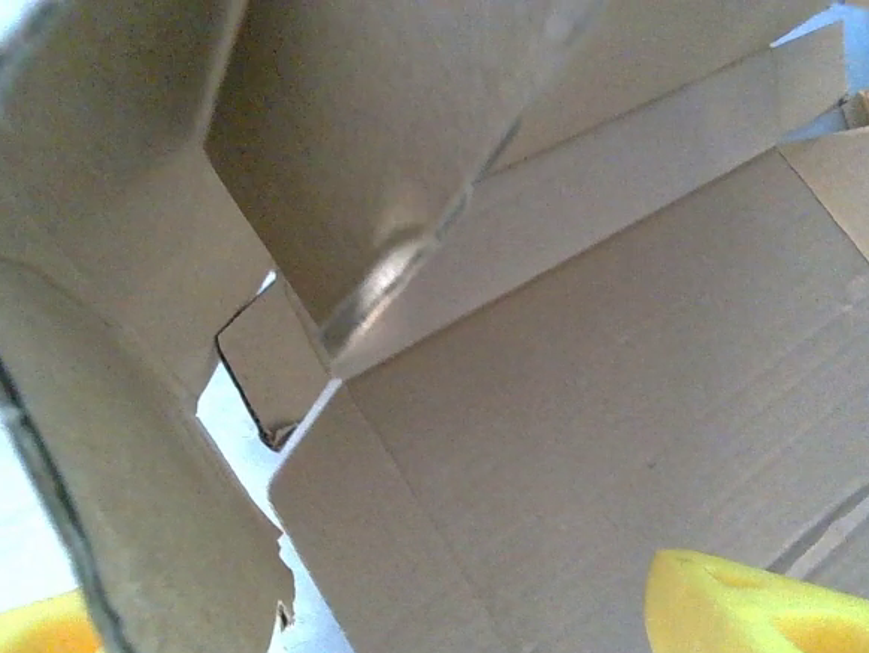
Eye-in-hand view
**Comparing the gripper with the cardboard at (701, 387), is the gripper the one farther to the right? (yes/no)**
no

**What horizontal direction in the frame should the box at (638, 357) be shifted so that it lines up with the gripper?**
left

